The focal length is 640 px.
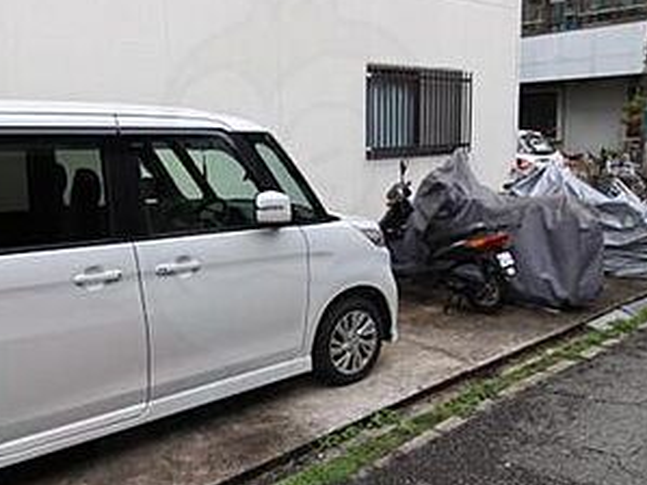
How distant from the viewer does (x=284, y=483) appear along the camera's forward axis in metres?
3.27

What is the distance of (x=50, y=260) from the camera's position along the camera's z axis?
2.93m

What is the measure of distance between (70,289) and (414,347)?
2984mm

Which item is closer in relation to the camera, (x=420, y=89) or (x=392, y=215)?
(x=392, y=215)

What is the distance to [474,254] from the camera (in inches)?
233

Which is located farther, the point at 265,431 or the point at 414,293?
the point at 414,293

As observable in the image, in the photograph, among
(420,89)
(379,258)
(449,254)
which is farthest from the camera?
(420,89)

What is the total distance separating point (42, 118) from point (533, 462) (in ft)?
10.0

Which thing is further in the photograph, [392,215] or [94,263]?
[392,215]

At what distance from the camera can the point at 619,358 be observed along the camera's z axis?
5.17 meters

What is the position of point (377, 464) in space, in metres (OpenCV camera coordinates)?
(0.27, 1.15, 3.47)

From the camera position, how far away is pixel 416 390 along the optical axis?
171 inches

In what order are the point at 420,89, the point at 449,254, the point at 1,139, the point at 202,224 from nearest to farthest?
the point at 1,139 → the point at 202,224 → the point at 449,254 → the point at 420,89

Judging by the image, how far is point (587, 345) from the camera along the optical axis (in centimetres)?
544

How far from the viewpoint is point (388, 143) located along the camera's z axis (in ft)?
25.4

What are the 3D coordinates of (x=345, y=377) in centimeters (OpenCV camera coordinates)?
(13, 90, 439)

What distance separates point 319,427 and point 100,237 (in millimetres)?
1680

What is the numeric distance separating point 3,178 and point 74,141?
15.7 inches

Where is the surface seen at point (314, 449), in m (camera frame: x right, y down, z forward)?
(-0.06, 1.14, 3.63)

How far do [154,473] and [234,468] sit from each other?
0.41 m

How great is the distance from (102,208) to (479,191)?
13.3 feet

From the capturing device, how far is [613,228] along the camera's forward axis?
7570mm

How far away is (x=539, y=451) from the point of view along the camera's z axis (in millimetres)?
3671
